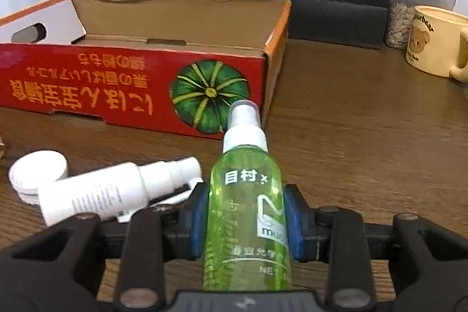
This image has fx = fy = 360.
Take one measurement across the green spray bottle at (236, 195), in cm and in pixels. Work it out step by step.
Actual span ≈ 2.7 cm
Opposite edges: (209, 195), (283, 195)
Span in the image = 283 - 209 = 74 px
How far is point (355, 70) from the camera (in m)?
0.428
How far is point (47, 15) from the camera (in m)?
0.428
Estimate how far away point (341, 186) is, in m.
0.233
